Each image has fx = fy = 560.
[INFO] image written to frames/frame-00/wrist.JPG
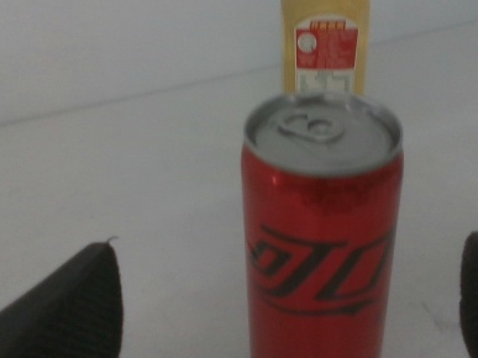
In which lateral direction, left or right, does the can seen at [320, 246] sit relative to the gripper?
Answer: right
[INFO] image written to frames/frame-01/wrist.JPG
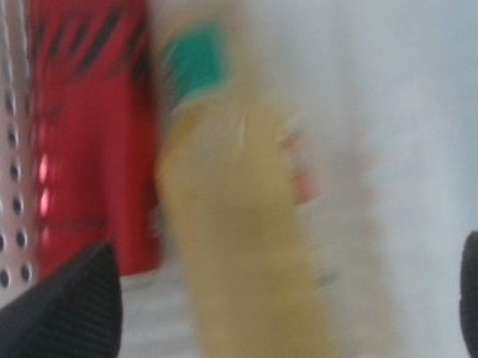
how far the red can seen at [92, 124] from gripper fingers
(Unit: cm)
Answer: approximately 16.3 cm
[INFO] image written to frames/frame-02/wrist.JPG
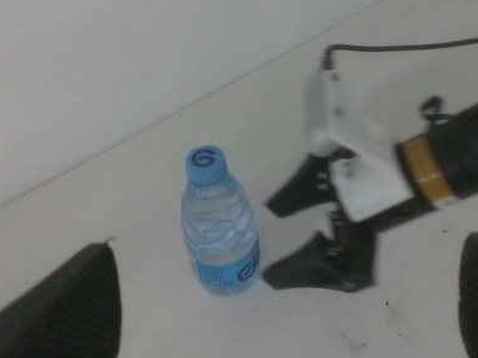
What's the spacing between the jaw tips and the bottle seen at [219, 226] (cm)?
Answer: approximately 34.8 cm
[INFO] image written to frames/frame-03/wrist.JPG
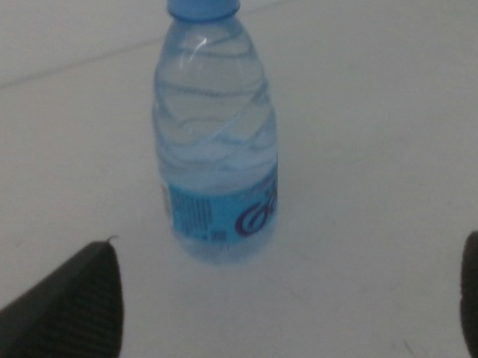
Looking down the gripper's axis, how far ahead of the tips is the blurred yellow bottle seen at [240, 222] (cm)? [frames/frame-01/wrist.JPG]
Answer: approximately 9.6 cm
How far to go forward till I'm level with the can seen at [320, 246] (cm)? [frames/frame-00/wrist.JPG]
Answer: approximately 4.7 cm
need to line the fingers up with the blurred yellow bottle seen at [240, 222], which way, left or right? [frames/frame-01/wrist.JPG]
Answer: left
